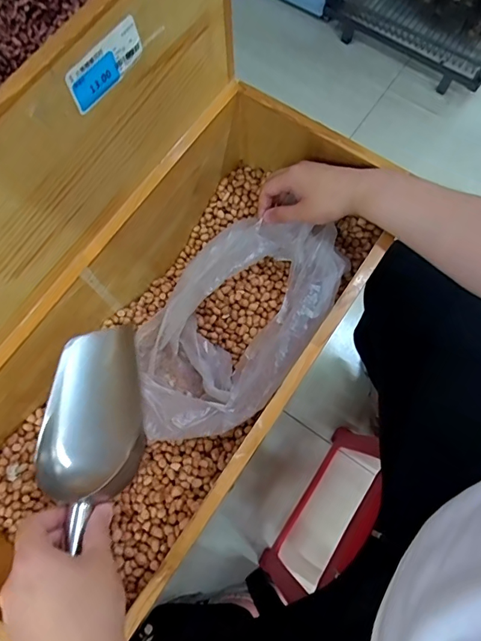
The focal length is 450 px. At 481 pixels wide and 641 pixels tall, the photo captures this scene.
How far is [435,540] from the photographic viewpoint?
1.225ft

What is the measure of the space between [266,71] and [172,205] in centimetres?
107.1

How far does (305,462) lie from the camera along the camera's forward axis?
1062 millimetres

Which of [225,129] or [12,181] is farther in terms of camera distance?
[225,129]

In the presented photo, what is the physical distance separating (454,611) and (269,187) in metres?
0.439

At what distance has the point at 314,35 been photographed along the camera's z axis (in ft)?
4.672

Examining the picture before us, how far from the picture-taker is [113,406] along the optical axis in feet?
1.463

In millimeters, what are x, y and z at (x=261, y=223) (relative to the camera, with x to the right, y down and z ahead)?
(27, -122, 561)

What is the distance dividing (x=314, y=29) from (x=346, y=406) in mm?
1196

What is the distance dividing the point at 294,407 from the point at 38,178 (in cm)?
84.0

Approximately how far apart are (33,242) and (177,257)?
28.3cm

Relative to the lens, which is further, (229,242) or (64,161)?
(229,242)

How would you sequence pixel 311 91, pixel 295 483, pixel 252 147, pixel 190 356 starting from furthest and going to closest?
pixel 311 91 > pixel 295 483 > pixel 252 147 > pixel 190 356

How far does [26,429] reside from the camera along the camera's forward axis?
553 millimetres

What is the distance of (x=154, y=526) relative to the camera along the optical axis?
0.501m

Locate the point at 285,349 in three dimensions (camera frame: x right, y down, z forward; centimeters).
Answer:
(5.0, 3.1, 49.1)

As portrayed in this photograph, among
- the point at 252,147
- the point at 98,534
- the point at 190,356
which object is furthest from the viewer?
the point at 252,147

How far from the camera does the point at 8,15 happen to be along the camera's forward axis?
49.3 cm

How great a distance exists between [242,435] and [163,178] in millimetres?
329

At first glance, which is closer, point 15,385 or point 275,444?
point 15,385

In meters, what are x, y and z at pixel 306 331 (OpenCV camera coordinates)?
(0.074, 0.012, 0.494)

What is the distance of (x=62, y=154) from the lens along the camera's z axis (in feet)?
1.232

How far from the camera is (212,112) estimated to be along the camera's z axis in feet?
1.824
